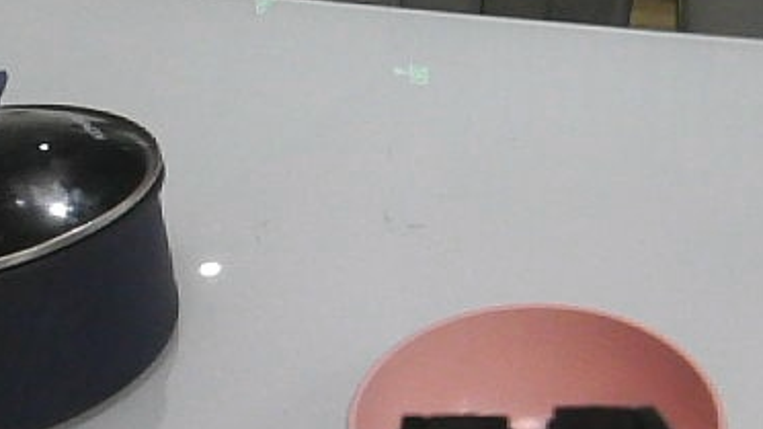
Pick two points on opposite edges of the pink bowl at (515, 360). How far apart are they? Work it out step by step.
Physical span ≈ 13.8 cm
Edge pixels: (353, 401), (710, 384)
Apparent span = sqrt((710 - 353)^2 + (401 - 384)^2) = 357 px
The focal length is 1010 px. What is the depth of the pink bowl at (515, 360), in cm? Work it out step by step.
Depth = focal length * physical span / apparent span = 1010 * 13.8 / 357 = 39.0 cm
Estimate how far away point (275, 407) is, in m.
0.459
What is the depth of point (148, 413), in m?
0.454
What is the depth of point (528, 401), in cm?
43.0
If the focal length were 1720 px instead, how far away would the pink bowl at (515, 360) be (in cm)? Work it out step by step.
Depth = focal length * physical span / apparent span = 1720 * 13.8 / 357 = 66.5 cm
